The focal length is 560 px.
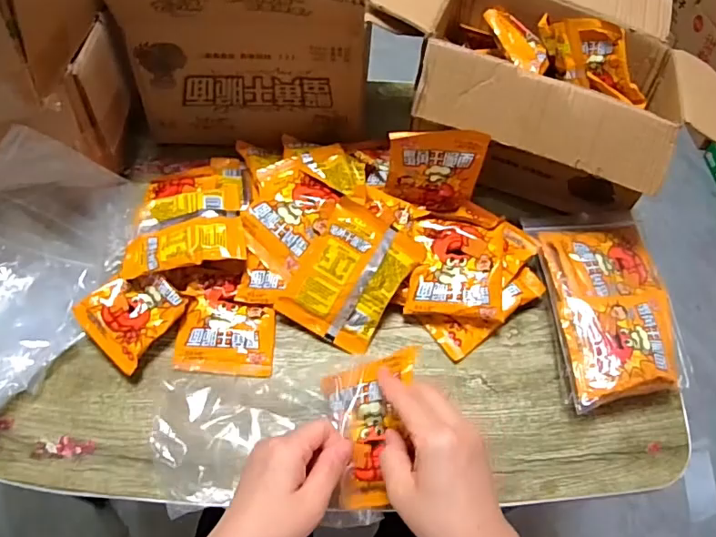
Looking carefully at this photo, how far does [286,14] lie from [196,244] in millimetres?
231

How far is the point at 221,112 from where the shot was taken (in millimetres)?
597

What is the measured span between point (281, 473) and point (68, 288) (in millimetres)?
311

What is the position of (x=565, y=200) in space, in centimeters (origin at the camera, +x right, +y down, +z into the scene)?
(22.9, -7.7, 58.6)

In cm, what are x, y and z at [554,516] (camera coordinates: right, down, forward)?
(42.4, 52.7, 106.3)

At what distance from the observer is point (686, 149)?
173.3 cm

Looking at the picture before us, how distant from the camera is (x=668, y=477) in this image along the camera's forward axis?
45.4 cm

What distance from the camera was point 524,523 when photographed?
1073 mm

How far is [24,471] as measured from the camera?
431mm

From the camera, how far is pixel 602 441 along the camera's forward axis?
47.3cm

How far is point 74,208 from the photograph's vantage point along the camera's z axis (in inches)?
21.85

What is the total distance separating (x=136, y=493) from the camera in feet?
1.435

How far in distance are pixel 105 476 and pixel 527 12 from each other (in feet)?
2.138

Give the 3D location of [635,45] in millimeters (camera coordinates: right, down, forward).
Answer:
(319, -262, 555)

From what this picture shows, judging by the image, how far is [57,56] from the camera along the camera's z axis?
0.424 meters

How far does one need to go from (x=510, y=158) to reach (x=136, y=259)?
41.0cm

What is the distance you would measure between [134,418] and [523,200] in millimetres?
466

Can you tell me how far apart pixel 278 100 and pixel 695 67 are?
47.0cm
